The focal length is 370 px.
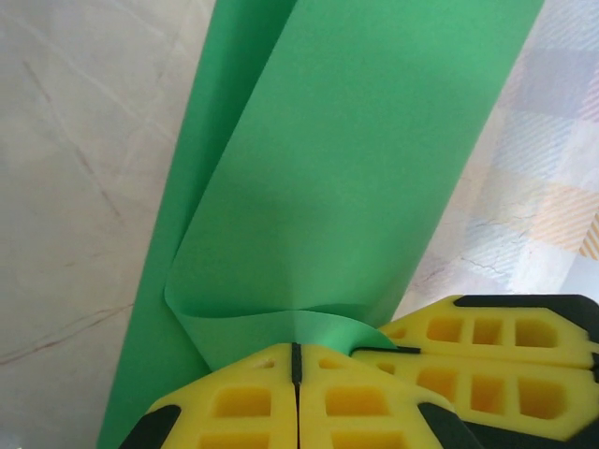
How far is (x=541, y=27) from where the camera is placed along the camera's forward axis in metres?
0.136

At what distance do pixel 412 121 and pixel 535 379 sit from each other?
0.235 feet

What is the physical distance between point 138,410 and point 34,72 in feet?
0.200

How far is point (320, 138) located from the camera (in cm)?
7.7

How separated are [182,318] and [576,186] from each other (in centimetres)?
33.9

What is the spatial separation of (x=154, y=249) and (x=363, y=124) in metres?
0.053

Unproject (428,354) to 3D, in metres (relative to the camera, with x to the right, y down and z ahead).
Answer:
(0.039, 0.038, 0.107)

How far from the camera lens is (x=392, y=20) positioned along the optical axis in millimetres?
78

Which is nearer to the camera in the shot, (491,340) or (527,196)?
(491,340)

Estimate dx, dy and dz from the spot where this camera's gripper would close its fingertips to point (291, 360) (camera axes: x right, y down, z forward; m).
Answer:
(-0.001, -0.006, -0.014)

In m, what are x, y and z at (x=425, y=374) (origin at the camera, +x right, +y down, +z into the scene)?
(0.037, 0.042, 0.102)

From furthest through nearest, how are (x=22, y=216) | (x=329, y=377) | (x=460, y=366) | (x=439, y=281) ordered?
(x=439, y=281) → (x=460, y=366) → (x=329, y=377) → (x=22, y=216)

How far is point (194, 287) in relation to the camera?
2.73 inches

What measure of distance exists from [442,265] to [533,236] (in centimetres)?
14.6

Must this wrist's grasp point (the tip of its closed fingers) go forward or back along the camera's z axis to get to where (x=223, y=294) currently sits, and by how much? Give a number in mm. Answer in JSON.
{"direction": "back", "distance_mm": 18}

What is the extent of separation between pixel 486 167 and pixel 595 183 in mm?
305

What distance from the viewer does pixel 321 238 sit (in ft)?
0.291

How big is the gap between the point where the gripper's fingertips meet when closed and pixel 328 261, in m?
0.027

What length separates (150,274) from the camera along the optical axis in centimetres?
6.2

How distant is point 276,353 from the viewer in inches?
3.25

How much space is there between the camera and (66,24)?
4.3cm

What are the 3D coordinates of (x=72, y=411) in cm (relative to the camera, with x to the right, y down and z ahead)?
(-3.7, 3.1, 6.1)

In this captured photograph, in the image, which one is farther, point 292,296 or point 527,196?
point 527,196

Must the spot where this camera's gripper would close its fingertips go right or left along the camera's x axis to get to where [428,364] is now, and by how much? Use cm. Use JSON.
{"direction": "right", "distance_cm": 3.7}

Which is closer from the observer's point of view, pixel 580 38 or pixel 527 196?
pixel 580 38

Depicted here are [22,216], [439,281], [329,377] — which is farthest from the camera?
[439,281]

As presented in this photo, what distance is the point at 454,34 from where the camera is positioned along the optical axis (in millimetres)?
94
